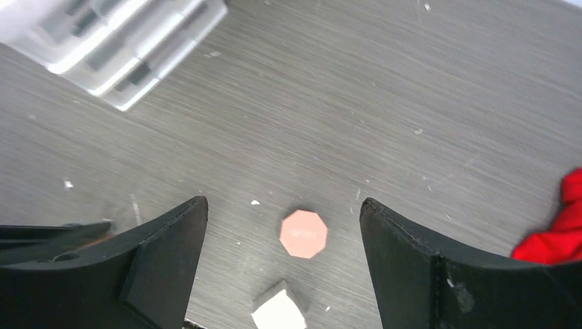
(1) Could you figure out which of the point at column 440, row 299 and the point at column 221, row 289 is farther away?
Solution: The point at column 221, row 289
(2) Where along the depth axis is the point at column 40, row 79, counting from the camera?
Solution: 455mm
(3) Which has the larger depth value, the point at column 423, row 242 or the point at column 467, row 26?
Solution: The point at column 467, row 26
